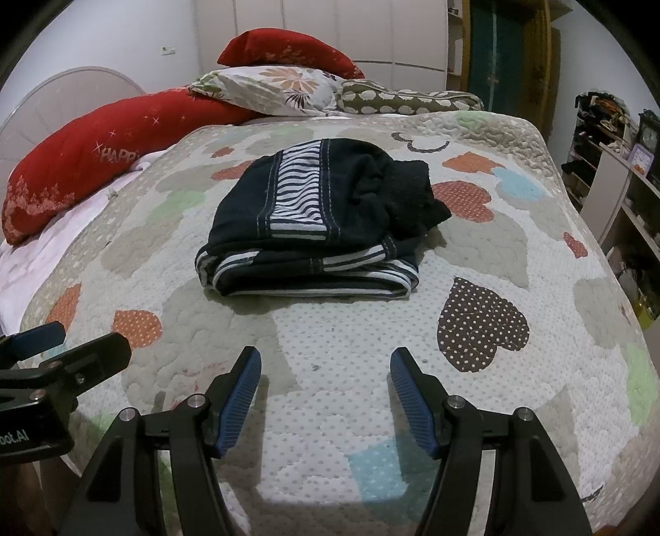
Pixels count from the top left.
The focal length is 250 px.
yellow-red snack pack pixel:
no yellow-red snack pack visible
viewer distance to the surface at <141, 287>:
18.4 cm
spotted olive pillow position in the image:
<408, 101>
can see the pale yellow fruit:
no
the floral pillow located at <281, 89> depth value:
51.8 cm
